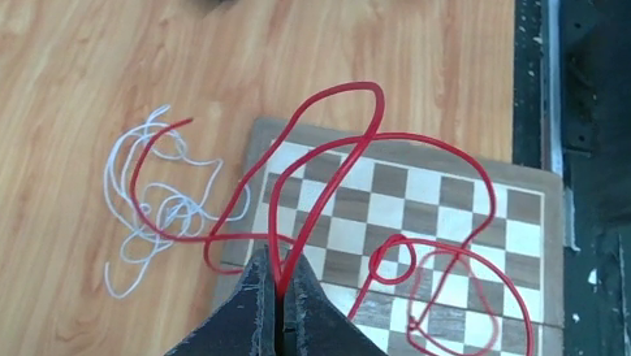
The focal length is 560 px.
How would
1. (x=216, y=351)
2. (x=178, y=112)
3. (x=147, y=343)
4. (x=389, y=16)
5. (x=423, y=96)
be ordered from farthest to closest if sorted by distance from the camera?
1. (x=389, y=16)
2. (x=423, y=96)
3. (x=178, y=112)
4. (x=147, y=343)
5. (x=216, y=351)

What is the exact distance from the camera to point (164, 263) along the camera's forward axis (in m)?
0.481

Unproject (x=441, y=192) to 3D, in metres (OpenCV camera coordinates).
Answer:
(0.112, 0.014, 0.511)

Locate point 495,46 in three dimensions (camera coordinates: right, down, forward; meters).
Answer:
(0.191, -0.141, 0.617)

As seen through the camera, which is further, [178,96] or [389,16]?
[389,16]

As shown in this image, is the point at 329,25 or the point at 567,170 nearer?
the point at 567,170

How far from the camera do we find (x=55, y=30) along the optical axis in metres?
0.564

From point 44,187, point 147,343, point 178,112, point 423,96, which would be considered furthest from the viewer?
point 423,96

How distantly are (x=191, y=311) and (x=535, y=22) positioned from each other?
0.481m

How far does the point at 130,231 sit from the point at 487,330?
314mm

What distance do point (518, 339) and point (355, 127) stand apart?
240 mm

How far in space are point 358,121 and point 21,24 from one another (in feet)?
1.176

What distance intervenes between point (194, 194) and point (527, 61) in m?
0.380

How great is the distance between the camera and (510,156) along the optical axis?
22.16 inches

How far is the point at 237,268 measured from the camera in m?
0.461

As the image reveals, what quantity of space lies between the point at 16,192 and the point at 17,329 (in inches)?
4.85

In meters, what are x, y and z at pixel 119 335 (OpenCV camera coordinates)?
(-0.163, 0.131, 0.452)

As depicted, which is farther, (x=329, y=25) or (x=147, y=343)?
(x=329, y=25)

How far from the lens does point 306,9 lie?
609mm

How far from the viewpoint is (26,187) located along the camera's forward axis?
49.4 cm

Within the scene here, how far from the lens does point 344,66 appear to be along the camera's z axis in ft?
1.919

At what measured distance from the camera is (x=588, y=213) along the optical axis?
0.541m

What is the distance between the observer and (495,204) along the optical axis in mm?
510
